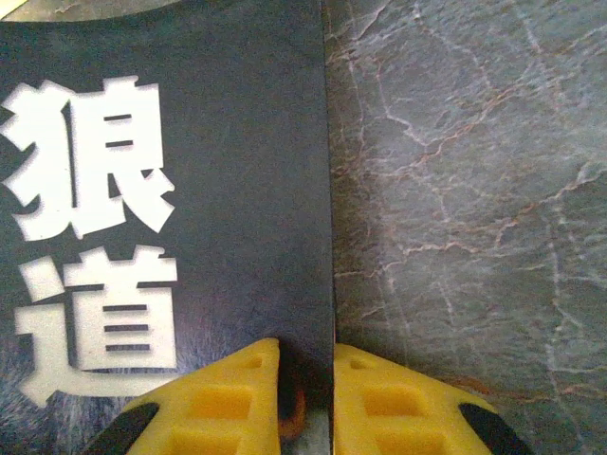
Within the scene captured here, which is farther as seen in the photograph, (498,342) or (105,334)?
(105,334)

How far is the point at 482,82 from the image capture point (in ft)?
0.25

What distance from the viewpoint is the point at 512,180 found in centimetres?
7.4

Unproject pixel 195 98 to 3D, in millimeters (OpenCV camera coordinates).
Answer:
(-31, -35, 104)

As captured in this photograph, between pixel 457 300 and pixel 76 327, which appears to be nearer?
pixel 457 300

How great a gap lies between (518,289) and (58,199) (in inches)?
4.96

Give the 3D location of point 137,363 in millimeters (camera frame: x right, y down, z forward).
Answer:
(-49, 40, 106)

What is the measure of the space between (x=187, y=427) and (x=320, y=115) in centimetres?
7.4

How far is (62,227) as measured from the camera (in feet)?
0.37

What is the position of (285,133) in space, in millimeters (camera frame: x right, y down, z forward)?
(-6, -24, 97)

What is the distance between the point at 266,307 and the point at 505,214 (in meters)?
0.06

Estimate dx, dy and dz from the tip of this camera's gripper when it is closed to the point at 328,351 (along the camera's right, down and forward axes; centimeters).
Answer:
(0.5, -0.3, 0.1)

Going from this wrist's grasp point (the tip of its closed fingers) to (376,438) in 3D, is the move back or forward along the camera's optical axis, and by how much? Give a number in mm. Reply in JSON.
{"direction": "back", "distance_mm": 38}

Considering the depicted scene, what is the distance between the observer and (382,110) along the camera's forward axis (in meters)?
0.09

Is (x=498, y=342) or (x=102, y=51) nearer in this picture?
(x=498, y=342)

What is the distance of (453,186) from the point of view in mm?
80

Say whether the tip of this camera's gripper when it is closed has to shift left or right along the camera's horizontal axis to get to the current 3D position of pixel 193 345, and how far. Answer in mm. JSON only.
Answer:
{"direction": "left", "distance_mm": 32}

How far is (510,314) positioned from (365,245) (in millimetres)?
34

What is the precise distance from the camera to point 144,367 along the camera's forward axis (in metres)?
0.10

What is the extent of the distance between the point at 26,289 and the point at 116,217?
1.53 inches

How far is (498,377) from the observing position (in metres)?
0.08

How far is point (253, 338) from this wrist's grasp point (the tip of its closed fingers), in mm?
17

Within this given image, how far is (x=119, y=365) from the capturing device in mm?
107

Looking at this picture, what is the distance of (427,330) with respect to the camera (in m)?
0.08

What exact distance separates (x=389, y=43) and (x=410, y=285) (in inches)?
2.26
